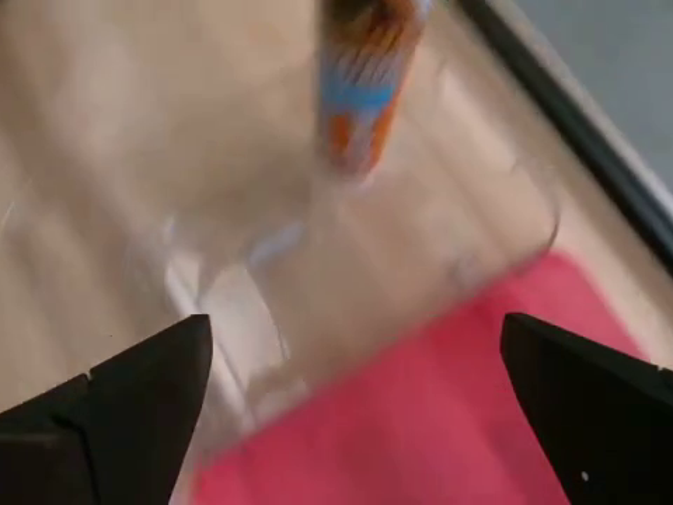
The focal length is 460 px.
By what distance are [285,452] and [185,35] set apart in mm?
331

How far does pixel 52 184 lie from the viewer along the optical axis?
330 mm

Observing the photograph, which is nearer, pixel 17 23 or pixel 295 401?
pixel 295 401

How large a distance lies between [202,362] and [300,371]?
0.716 ft

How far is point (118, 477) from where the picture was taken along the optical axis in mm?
65

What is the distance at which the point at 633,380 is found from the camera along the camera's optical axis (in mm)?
70

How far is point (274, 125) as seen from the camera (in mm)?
350

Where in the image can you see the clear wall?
[426, 267]

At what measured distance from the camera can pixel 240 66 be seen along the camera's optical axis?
0.36 meters

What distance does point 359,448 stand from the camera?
29.7 cm

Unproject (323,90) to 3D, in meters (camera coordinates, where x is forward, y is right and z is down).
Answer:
(0.231, -0.007, -0.083)

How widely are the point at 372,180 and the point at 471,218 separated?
0.260 ft

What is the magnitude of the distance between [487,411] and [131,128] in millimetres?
334

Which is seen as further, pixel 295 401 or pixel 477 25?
pixel 477 25

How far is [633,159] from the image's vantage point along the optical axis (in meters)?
0.35

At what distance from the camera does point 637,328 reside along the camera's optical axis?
32.4cm

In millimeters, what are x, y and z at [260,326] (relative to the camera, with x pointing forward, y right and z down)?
(313, -53, 51)
